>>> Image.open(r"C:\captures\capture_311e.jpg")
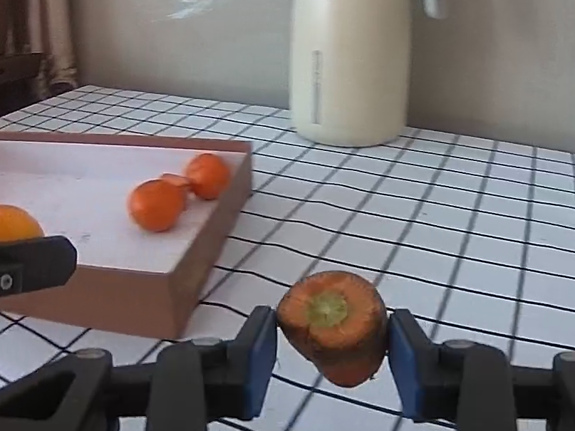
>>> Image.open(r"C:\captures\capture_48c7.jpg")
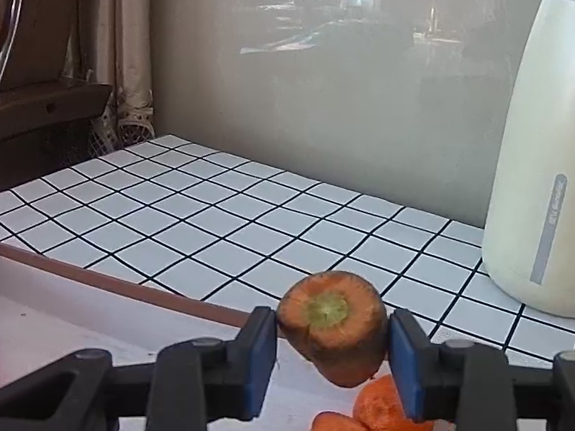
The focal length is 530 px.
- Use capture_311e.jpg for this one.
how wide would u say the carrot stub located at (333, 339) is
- 3.3cm
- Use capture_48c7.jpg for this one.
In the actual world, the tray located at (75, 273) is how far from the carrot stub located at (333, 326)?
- 20.8cm
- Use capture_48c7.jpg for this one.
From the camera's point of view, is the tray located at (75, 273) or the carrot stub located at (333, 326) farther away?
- The tray
